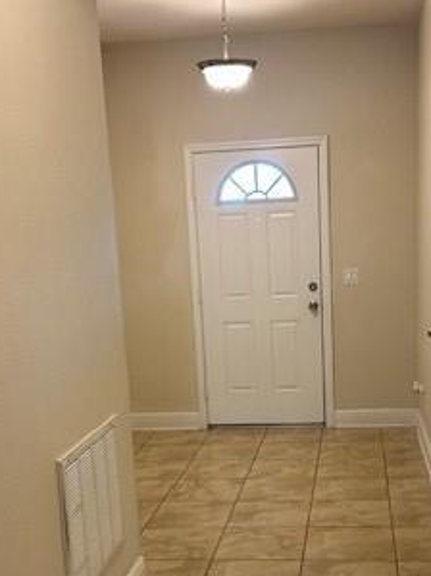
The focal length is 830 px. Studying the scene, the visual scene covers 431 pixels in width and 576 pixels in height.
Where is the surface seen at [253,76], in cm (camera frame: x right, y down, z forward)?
(27, -146, 602)

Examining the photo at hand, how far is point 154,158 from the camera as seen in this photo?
6223 millimetres

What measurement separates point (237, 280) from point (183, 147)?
103 centimetres

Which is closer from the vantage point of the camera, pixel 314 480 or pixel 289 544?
pixel 289 544

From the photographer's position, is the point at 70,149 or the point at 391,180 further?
the point at 391,180

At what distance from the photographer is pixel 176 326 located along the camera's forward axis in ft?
20.6

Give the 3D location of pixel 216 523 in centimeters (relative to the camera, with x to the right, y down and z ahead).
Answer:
(0, 124, 426)

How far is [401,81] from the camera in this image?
5.88 meters

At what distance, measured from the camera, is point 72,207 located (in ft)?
9.65

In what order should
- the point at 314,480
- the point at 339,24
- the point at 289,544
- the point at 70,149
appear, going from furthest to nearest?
the point at 339,24 > the point at 314,480 > the point at 289,544 > the point at 70,149

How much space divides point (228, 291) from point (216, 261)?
241mm

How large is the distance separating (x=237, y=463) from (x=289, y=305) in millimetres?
1358

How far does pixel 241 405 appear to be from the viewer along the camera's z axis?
627 cm

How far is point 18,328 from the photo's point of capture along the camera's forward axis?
241 cm

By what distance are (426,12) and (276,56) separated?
48.5 inches

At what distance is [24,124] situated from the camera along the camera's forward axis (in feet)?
8.43

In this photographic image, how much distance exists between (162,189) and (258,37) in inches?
49.0

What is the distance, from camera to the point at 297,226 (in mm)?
6075

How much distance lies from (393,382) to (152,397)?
1.84 metres

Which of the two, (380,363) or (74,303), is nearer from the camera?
(74,303)

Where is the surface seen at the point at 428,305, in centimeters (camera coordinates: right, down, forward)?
(130, 11, 504)

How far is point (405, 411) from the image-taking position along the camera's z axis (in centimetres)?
602

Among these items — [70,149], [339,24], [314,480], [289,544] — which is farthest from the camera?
[339,24]
